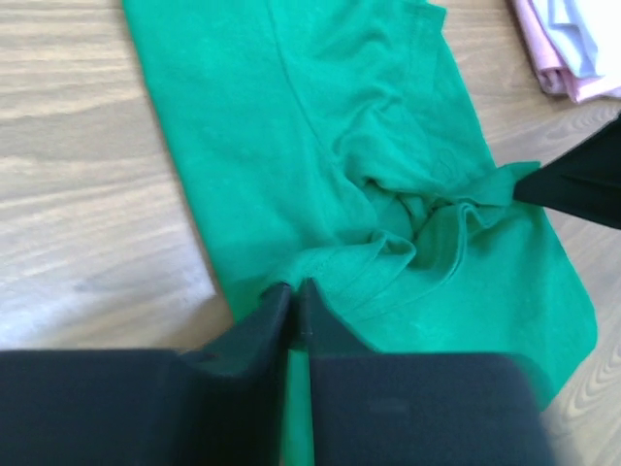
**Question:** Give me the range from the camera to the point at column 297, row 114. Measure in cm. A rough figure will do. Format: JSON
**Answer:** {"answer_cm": 22}

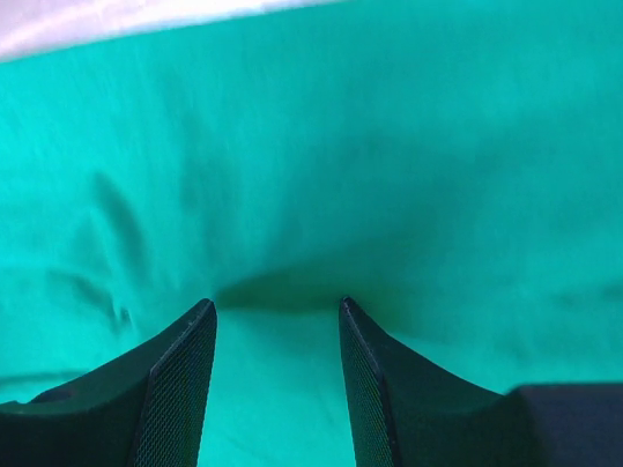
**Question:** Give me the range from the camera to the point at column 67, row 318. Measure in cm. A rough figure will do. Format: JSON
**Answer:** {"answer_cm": 20}

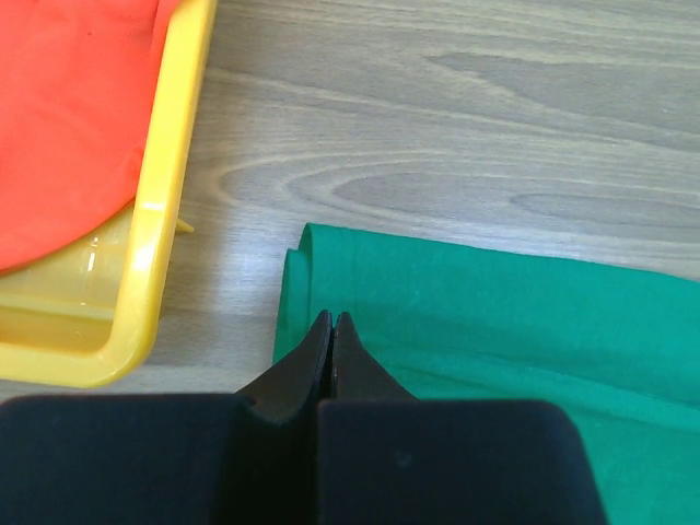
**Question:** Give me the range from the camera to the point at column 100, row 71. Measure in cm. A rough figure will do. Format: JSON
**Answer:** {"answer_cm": 19}

